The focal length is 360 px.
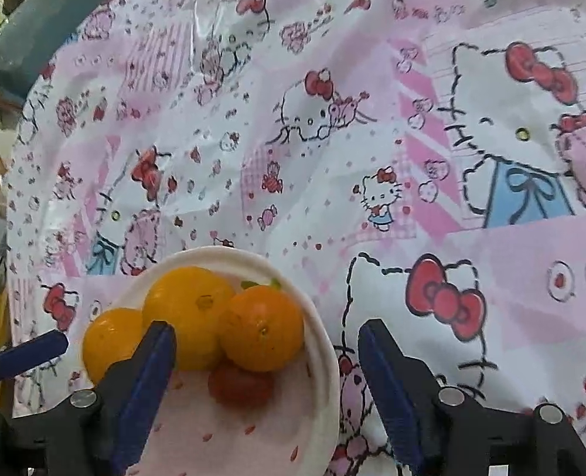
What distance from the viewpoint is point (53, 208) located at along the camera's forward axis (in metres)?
0.336

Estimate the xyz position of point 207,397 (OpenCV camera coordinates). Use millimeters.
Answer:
(-53, 102, 212)

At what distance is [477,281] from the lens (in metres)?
0.157

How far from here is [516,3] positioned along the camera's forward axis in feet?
0.618

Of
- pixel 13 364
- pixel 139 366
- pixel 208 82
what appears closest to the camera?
pixel 139 366

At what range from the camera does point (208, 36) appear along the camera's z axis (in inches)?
13.60

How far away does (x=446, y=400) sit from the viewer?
0.075 metres

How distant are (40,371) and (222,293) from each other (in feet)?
0.717

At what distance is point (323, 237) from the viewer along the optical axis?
0.686 feet

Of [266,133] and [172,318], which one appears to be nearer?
[172,318]

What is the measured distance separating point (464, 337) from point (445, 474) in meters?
0.106

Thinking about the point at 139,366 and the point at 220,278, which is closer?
the point at 139,366

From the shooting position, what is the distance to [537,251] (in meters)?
0.146

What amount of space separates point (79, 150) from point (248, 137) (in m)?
0.255

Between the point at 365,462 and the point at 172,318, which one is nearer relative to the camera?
the point at 365,462

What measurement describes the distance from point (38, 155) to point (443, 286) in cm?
47.5

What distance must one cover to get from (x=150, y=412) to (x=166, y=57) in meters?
0.403

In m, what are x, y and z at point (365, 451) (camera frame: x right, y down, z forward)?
(0.037, 0.104, 0.153)

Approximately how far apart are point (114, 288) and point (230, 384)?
14.7cm

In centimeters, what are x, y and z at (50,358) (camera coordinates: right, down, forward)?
(-16.5, 8.4, 19.8)

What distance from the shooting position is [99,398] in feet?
0.234

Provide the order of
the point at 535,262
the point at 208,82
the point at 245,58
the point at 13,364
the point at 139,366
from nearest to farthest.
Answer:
the point at 139,366 < the point at 535,262 < the point at 13,364 < the point at 245,58 < the point at 208,82

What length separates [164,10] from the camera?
404 millimetres
